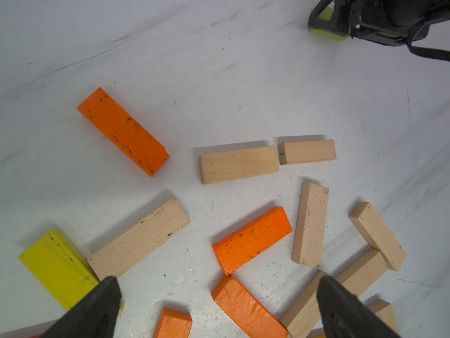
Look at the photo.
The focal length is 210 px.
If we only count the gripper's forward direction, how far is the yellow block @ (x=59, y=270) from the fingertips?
5.4 cm

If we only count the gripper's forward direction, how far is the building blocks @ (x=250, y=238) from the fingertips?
10.2 cm

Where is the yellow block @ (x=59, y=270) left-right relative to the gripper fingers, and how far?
12.6 cm left

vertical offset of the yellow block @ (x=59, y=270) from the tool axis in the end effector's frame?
5.9 cm down

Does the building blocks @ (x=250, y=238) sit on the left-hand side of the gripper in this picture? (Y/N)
N

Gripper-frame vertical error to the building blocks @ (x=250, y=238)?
7.4 cm down

